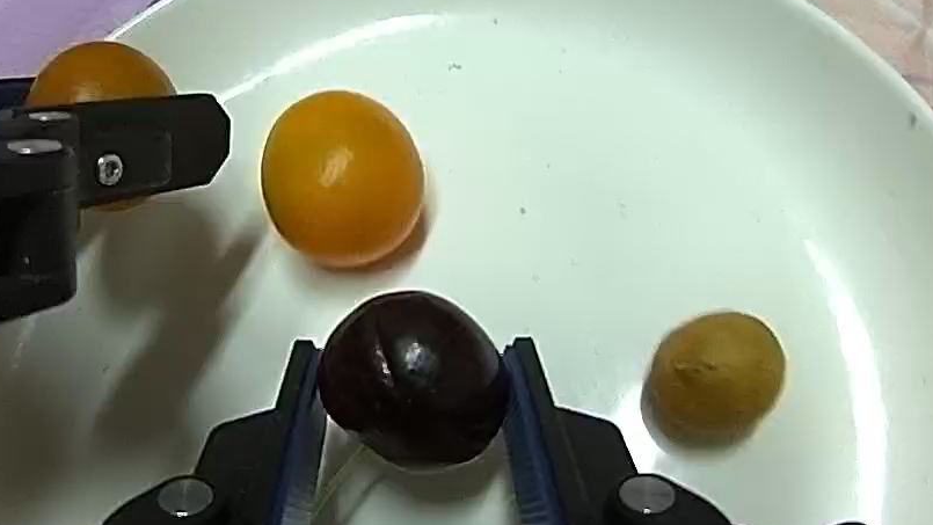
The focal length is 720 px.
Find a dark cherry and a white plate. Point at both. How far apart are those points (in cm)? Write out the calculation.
Dark cherry: pixel (413, 374), depth ~ 11.2 cm
White plate: pixel (650, 139), depth ~ 17.0 cm
Gap across the image ~ 7.1 cm
Depth gap = 17.0 - 11.2 = 5.8 cm
Straight-line distance = sqrt(gap across the image**2 + depth gap**2) = sqrt(7.1**2 + 5.8**2) = 9.2 cm
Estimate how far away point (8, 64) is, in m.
0.248
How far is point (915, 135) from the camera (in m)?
0.131
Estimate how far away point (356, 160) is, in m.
0.146
